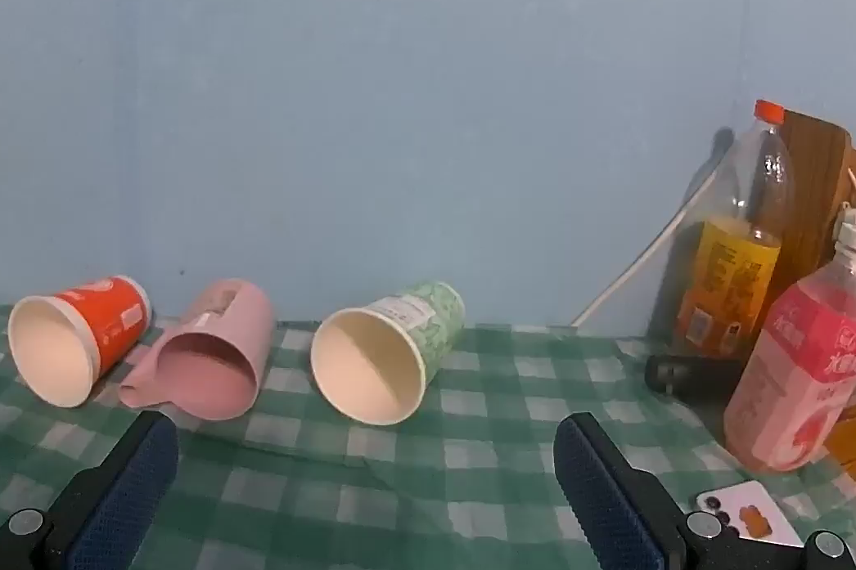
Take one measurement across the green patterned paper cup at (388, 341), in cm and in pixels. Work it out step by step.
Actual size ≈ 8.1 cm
Edges: (375, 302), (412, 412)
Size in the image = √((412 − 375)² + (412 − 302)²) = 116 px
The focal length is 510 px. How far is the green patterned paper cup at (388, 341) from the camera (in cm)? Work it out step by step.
Distance = focal length × actual size ÷ size in the image = 510 × 8.1 ÷ 116 = 35.6 cm
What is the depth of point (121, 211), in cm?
41.9
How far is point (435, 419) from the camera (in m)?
0.365
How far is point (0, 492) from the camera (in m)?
0.240
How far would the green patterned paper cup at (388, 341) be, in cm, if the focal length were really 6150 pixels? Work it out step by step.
Distance = focal length × actual size ÷ size in the image = 6150 × 8.1 ÷ 116 = 429.4 cm
